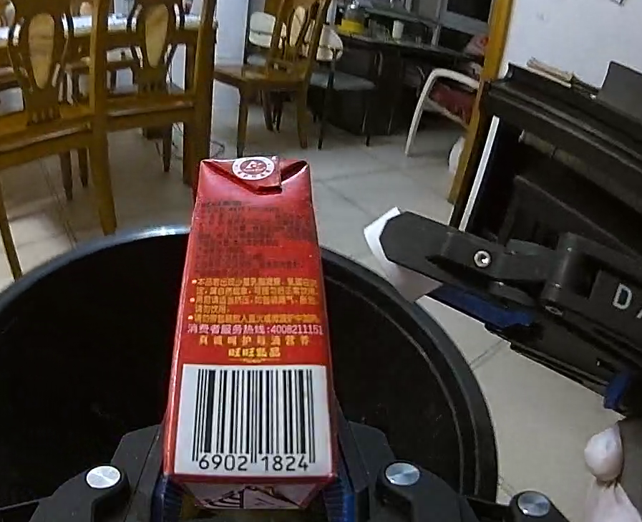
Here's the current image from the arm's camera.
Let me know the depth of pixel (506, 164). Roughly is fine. About 183 cm
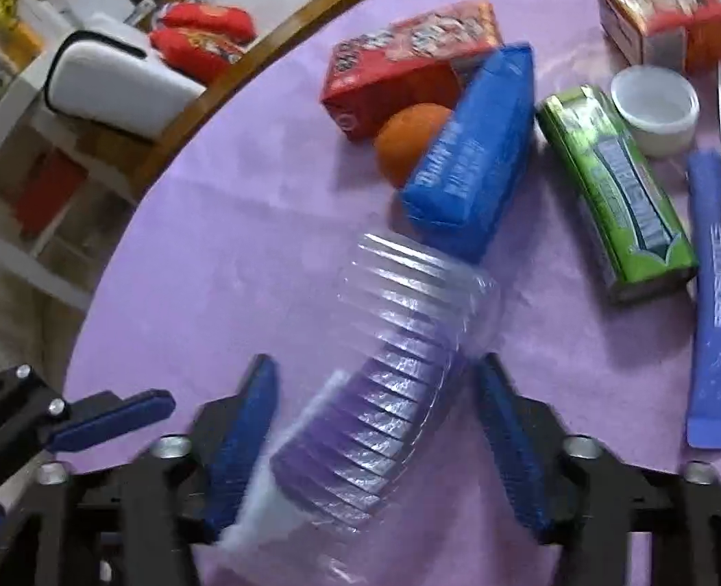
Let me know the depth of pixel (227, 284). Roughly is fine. About 22 cm
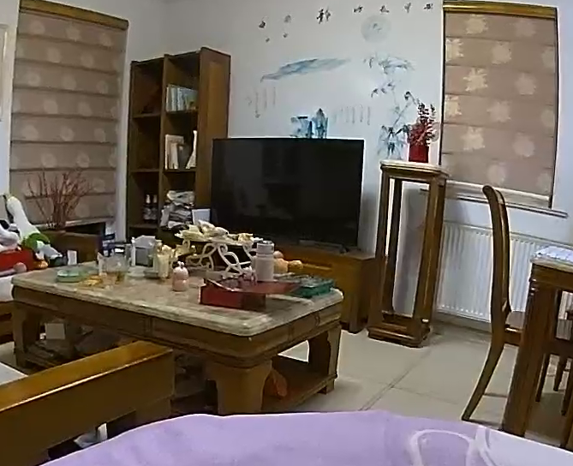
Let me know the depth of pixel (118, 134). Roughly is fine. About 441 cm
